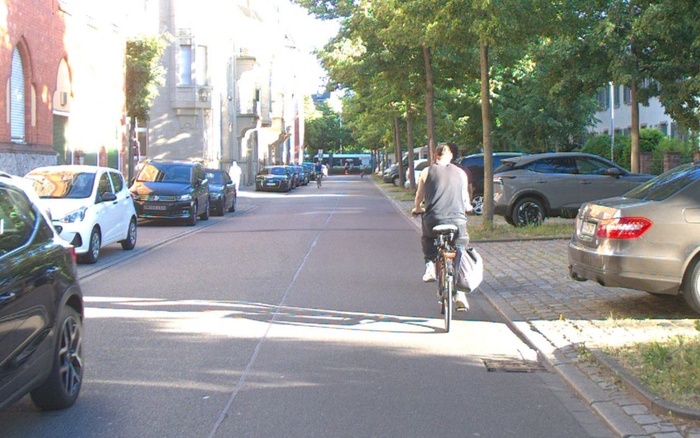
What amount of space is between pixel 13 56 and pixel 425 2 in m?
10.00

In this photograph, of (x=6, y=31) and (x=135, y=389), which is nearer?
(x=135, y=389)

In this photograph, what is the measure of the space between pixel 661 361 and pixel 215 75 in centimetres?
4977

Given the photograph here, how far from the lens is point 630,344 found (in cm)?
753

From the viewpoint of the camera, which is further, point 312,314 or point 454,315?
point 312,314

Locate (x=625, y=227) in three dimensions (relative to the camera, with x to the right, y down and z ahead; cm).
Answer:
(260, 8, 897)

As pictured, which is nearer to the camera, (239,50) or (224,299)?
(224,299)

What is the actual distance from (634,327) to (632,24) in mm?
21861

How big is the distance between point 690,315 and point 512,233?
952 cm

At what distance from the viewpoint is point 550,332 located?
345 inches

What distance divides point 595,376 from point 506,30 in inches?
414

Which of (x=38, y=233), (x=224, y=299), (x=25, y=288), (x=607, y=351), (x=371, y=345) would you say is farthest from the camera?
(x=224, y=299)

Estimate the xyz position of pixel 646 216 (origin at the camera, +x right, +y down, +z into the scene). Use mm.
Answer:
(2853, -19, 9121)

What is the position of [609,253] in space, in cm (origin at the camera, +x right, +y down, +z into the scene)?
(253, 33, 929)

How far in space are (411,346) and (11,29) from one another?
53.3 ft

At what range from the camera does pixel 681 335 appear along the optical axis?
739 cm

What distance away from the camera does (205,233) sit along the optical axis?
21.9m

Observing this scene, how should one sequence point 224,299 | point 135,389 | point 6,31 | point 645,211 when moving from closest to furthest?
point 135,389, point 645,211, point 224,299, point 6,31

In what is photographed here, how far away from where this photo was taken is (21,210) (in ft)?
20.6

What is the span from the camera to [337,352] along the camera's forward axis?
26.1 ft

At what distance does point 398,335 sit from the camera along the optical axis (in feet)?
28.3

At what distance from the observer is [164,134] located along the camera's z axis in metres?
49.9

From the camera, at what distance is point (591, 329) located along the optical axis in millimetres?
8536
